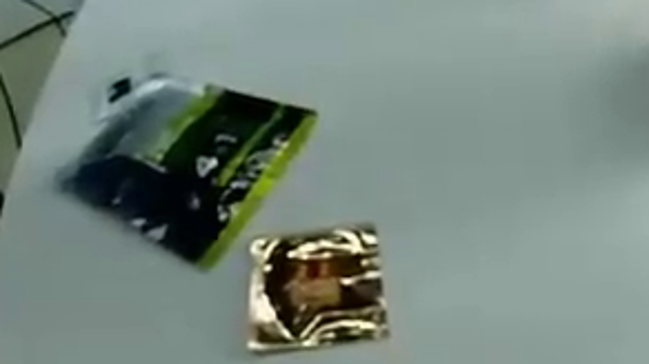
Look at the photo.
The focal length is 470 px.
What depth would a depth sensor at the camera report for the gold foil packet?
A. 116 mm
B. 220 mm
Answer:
B
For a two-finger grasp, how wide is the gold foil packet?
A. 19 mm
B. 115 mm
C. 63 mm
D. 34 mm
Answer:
C
